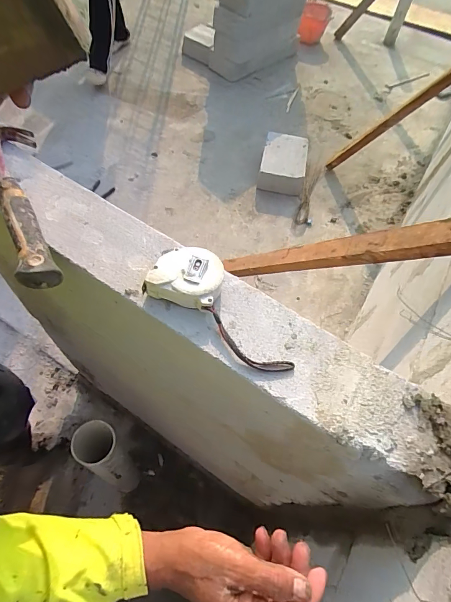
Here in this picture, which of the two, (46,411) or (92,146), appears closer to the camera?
(46,411)

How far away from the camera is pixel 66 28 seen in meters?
0.234

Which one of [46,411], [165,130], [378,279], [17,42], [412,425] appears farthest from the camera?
[165,130]

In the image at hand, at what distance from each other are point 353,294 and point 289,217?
1.637 ft

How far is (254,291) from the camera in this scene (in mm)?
410

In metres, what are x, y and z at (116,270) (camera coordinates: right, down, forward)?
(-0.124, -0.034, 0.405)

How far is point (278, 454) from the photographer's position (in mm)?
474

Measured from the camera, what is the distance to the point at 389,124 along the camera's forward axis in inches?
58.74

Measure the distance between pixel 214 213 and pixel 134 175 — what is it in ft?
1.531

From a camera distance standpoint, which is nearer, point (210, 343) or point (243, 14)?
point (210, 343)

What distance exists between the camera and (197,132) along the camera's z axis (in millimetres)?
2076

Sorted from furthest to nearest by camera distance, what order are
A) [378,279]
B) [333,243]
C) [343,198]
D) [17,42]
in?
[343,198]
[378,279]
[333,243]
[17,42]

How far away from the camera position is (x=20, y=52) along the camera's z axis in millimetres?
239

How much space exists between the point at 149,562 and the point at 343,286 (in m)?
1.351

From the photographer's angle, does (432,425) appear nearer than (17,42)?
No

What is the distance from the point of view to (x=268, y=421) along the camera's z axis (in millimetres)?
406

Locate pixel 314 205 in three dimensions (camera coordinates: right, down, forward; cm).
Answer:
(42.7, -45.9, 177.1)

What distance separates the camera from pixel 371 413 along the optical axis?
350 millimetres

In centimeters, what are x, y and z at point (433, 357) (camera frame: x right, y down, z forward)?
(31.6, 8.7, 55.8)

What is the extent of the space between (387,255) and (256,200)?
1.141 m

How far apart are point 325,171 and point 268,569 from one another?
74.74 inches

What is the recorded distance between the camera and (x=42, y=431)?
1029 mm

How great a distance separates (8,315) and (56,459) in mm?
571
